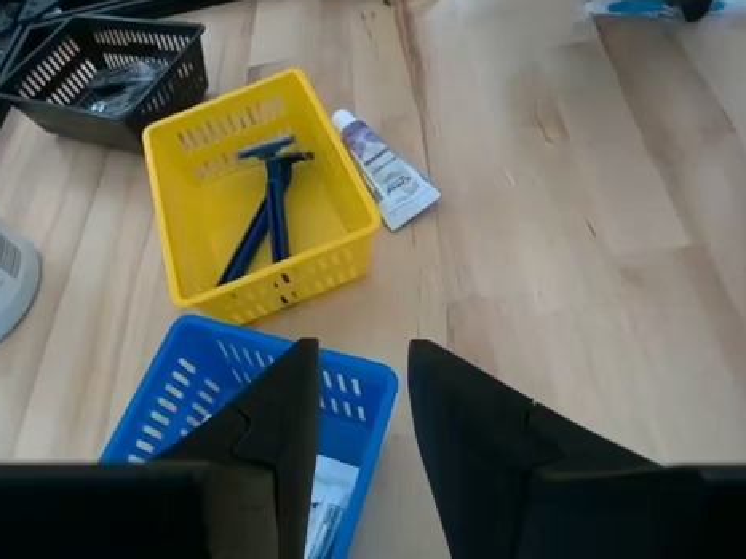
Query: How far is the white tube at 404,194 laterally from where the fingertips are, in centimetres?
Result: Right 4.3 cm.
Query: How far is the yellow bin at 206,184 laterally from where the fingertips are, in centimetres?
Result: Left 9.2 cm.
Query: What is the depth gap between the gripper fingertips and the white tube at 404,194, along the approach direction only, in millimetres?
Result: 227 mm.
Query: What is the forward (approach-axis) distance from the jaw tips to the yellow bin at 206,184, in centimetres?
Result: 27.7 cm.
